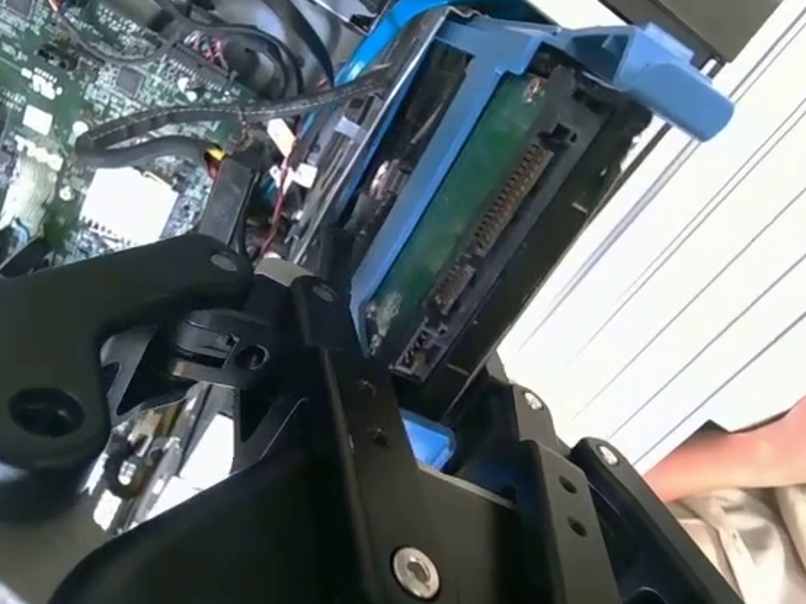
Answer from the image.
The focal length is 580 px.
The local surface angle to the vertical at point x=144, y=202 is 86°.
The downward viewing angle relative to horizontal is 60°.
